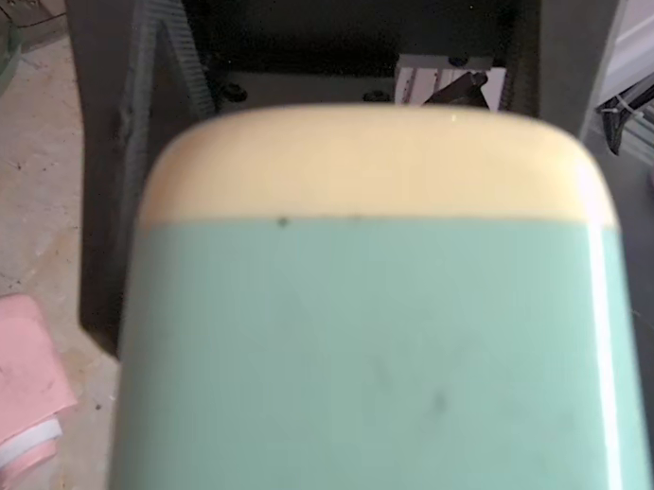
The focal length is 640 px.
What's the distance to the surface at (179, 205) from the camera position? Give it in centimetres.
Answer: It's roughly 6.5 centimetres from the lens.
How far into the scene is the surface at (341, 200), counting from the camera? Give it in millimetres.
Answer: About 62 millimetres.
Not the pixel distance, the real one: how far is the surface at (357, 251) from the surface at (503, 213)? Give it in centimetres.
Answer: I get 1.5 centimetres.
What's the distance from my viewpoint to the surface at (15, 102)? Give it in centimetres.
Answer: 47.0 centimetres.
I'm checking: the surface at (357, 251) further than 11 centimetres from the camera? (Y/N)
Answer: N
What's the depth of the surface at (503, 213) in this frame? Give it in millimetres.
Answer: The depth is 61 millimetres.
